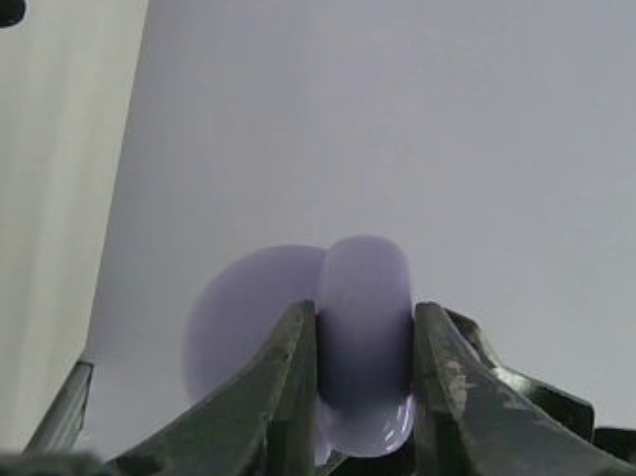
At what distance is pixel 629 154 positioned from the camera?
840 millimetres

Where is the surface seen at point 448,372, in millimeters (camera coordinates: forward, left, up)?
(101, -18, -18)

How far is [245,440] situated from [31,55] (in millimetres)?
316

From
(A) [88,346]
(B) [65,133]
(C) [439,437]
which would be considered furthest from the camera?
(A) [88,346]

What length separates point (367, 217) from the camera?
0.826 metres

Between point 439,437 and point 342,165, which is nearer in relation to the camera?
point 439,437

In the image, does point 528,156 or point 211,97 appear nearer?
point 211,97

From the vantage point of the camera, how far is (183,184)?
0.794 m

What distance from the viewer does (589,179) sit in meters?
0.843

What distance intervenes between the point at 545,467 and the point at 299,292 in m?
0.100

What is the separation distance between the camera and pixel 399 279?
14.7 cm

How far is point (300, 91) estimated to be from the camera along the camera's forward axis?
0.784 meters

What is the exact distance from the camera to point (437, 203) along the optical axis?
2.726ft

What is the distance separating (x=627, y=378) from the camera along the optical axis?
915 mm

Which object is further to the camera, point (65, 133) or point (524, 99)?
point (524, 99)

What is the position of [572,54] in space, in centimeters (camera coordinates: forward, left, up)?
(80.3, -28.5, 20.6)

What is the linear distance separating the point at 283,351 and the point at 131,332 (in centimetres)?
75.0

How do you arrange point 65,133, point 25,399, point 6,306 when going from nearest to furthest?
point 6,306 → point 65,133 → point 25,399

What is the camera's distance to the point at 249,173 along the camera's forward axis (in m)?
0.799

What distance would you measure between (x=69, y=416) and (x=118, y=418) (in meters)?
0.140

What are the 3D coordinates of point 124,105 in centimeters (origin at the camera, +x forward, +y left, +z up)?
(69.7, 17.8, 12.3)

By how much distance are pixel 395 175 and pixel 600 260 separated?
278mm

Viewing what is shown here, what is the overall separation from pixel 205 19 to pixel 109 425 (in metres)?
0.460
